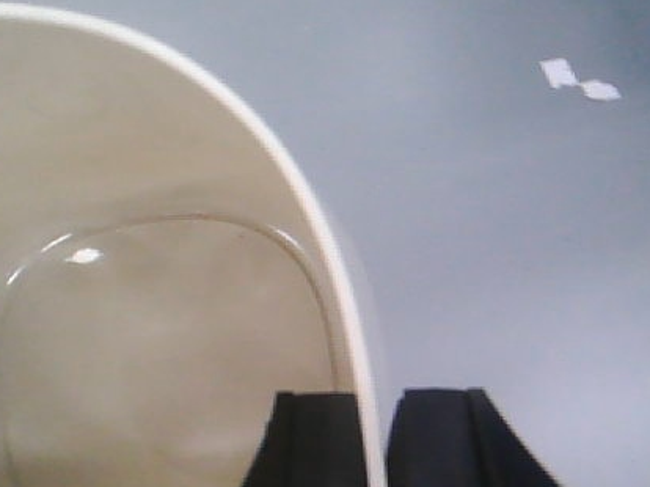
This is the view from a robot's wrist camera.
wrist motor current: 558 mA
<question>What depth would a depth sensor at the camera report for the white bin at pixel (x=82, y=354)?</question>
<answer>23.4 centimeters</answer>
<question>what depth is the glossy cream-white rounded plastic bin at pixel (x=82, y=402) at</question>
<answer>23.7 centimeters</answer>
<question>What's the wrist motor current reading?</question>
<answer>The wrist motor current is 558 mA.</answer>
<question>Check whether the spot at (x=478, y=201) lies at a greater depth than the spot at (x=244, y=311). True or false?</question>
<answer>True</answer>
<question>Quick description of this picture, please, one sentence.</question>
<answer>A close-up looking down into a rounded cream-coloured container on a grey-blue surface, with dark gripper jaws either side of its rim and two small white marks at the upper right.</answer>
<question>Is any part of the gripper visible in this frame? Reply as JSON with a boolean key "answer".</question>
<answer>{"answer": true}</answer>
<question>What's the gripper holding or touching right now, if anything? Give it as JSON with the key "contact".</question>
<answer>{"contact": "rim of a cream-coloured container, between the jaws"}</answer>
